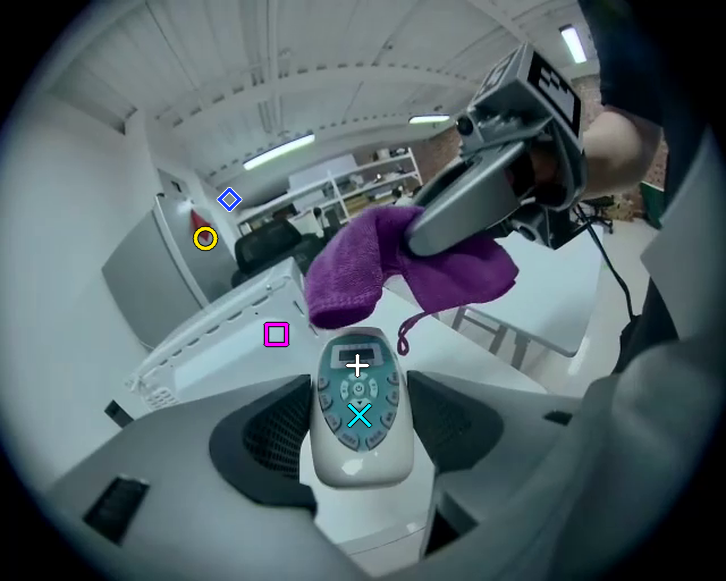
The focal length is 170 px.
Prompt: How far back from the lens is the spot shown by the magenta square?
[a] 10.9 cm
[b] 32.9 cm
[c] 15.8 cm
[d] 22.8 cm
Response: [d]

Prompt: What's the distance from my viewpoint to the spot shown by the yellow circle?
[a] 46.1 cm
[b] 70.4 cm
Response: [b]

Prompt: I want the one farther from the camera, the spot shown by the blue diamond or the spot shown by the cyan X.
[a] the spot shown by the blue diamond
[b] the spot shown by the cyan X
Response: [a]

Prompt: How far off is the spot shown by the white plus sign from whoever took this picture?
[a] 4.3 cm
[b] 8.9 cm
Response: [b]

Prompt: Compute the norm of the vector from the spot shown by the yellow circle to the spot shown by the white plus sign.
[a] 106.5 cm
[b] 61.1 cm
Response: [a]

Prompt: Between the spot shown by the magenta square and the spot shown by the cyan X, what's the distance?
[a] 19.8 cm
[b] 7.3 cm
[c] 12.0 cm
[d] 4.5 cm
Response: [a]

